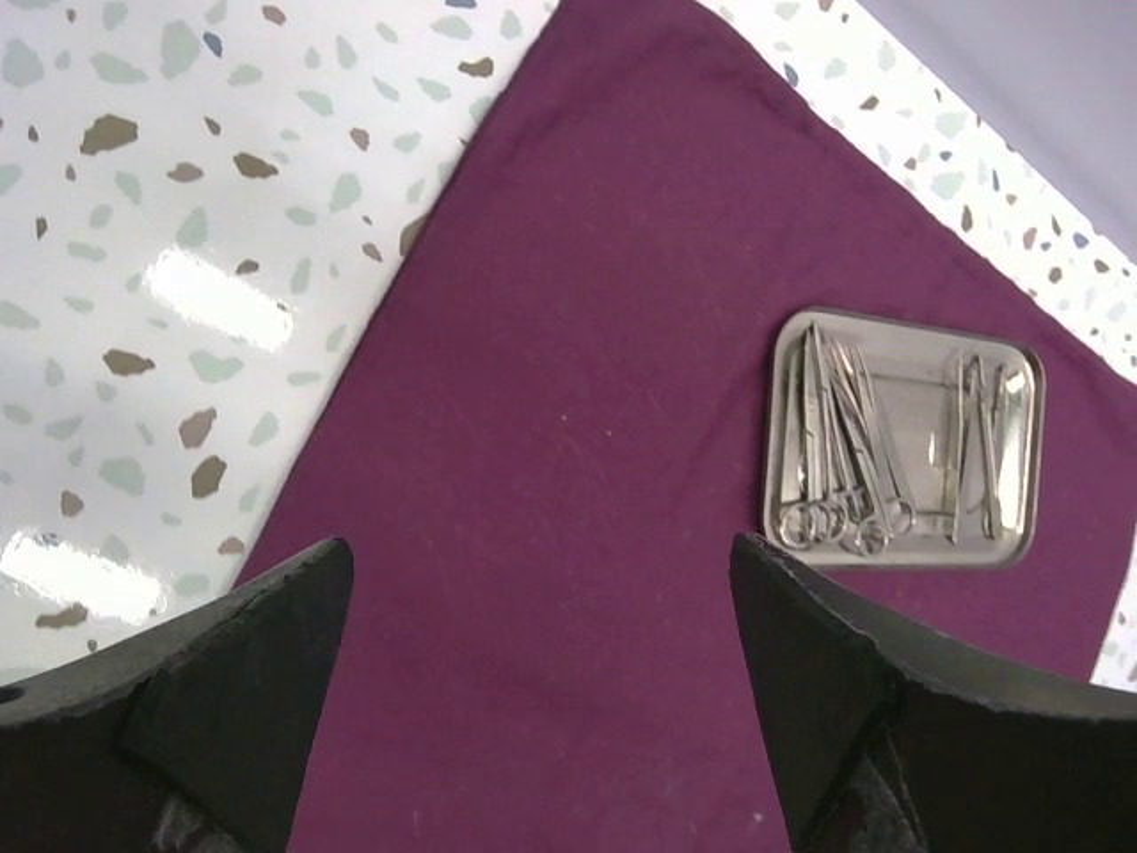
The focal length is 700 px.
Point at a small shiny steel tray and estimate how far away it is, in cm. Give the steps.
Position in the image: (906, 445)
Edge pixels: (895, 566), (912, 325)
Apparent size = √((912 - 895)² + (566 - 325)²) = 242 px
True size ≈ 16.5 cm
Depth = focal length · true size / apparent size = 700 · 16.5 / 242 = 47.7 cm
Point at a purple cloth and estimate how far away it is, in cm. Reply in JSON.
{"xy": [530, 454], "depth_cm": 37.1}
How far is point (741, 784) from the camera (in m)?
0.425
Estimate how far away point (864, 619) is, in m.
0.097
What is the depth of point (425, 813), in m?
0.352
